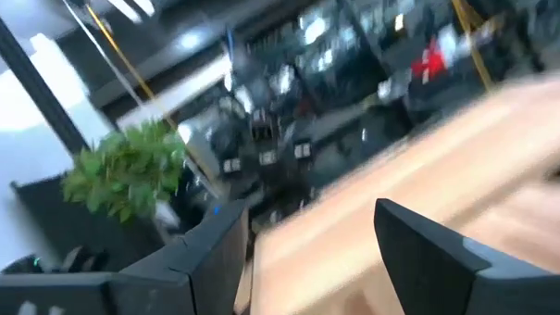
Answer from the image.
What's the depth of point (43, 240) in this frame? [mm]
Approximately 2880 mm.
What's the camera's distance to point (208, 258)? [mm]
About 65 mm.
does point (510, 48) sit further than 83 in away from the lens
yes
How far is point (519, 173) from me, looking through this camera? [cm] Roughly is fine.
22 cm, roughly.
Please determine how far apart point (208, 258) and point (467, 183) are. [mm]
That's roughly 249 mm.
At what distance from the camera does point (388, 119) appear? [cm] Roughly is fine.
Roughly 304 cm from the viewpoint.
